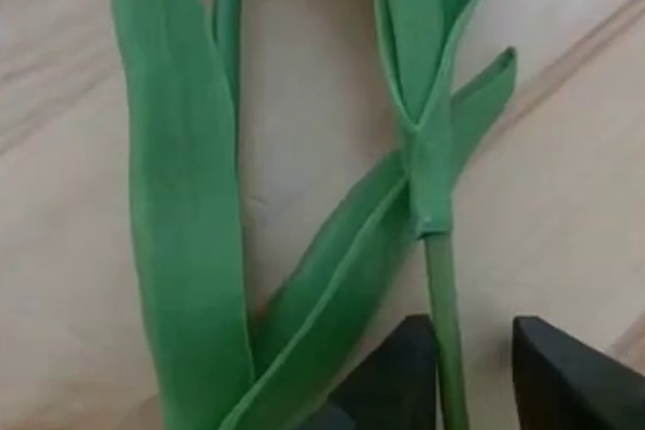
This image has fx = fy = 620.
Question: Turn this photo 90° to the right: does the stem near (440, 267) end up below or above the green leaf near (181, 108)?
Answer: below

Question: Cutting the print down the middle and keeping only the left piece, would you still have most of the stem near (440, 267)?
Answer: no

